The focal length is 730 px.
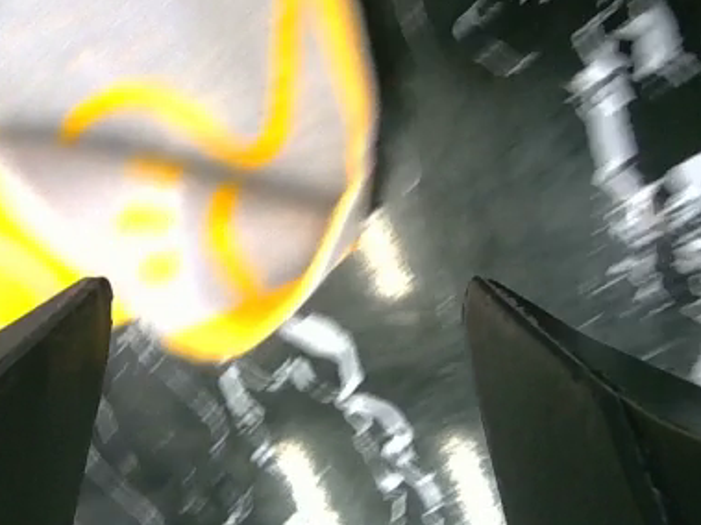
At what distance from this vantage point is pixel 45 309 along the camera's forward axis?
4.76 inches

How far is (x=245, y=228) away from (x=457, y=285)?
7.2 centimetres

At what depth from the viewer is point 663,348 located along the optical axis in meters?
0.233

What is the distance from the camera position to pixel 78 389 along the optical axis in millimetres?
125

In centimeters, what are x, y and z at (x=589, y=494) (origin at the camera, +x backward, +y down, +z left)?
(-9.2, 2.8, -2.9)

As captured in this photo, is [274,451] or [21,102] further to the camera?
[274,451]

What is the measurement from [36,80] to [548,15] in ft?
0.564

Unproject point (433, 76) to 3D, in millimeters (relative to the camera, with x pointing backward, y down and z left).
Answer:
(-208, -54, -24)

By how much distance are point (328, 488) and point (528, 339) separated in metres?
0.214

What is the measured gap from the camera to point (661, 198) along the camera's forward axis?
0.686 ft

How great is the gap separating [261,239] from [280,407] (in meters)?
0.091

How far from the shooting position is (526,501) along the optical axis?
0.385ft

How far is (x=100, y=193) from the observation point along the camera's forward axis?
0.241m

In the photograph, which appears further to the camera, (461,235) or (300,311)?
(300,311)

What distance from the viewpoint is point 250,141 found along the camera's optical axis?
23.0 cm

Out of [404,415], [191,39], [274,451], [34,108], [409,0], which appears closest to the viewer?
[409,0]

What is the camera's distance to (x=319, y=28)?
0.682 feet

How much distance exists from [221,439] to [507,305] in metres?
0.212

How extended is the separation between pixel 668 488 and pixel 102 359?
0.103m

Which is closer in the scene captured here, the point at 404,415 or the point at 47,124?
the point at 47,124

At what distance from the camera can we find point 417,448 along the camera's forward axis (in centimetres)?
28.2

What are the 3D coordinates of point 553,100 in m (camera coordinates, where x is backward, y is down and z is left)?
(-0.203, -0.045, -0.056)

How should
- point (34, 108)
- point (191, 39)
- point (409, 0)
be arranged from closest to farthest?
point (409, 0), point (191, 39), point (34, 108)
